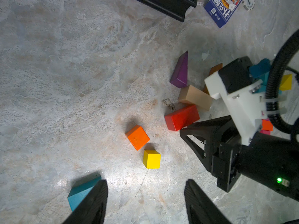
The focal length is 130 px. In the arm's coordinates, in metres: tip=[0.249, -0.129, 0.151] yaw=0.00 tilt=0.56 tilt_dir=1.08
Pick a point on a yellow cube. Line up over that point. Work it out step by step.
Yellow cube: pixel (151, 159)
Going straight down, the gripper lands at: (123, 145)
Error right in the picture ≈ 0.047 m
Error up in the picture ≈ -0.021 m
Picture right, in the arm's axes = (cos(yaw), sin(yaw)) = (cos(0.00), sin(0.00)) = (1.000, 0.000)
Picture up, in the arm's axes = (-sin(yaw), cos(yaw)) = (0.000, 1.000)
Move = error right × picture right + error up × picture up = 0.047 × (1.000, 0.000) + (-0.021) × (0.000, 1.000) = (0.047, -0.021) m
Goal = tip + move = (0.249, -0.129) + (0.047, -0.021) = (0.296, -0.150) m
Length of the move = √(0.047² + (-0.021)²) = 0.051 m
Already lined up (within 0.02 m)? 0.051 ≥ 0.02, so no
